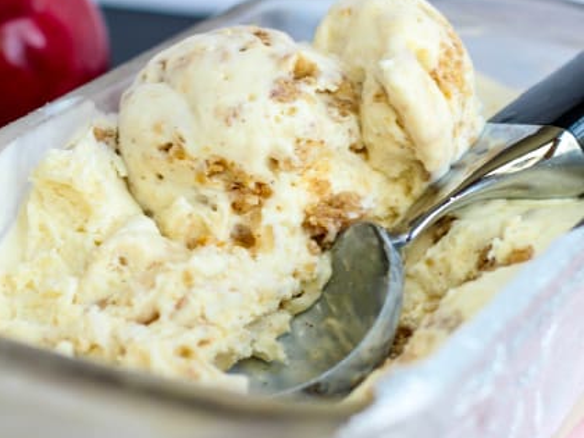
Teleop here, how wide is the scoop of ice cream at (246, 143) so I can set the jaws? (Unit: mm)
About 56 mm across.
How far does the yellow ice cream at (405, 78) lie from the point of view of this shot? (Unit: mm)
The yellow ice cream at (405, 78) sits about 345 mm away.
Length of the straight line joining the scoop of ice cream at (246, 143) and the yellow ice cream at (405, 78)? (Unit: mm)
Close to 35 mm.
